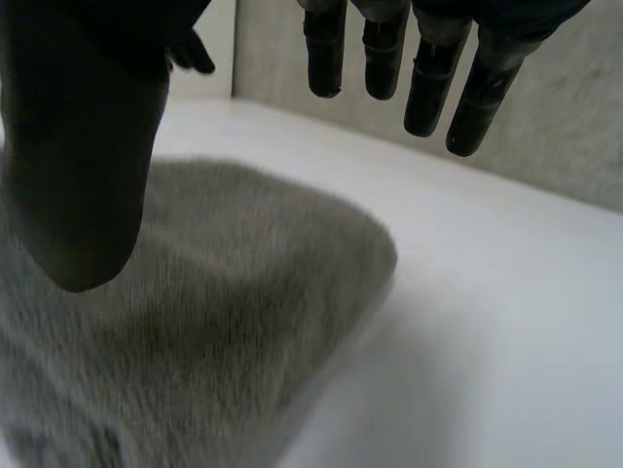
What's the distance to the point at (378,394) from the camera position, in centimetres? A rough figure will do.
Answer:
I'd say 20 cm.
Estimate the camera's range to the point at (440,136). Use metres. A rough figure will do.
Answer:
The camera is 0.66 m from the point at (440,136).
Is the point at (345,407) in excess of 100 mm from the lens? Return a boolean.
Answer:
True
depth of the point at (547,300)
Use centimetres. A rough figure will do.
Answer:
Maybe 30 cm.
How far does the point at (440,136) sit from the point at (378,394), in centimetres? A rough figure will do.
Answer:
~55 cm
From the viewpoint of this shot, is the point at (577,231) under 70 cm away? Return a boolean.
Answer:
True
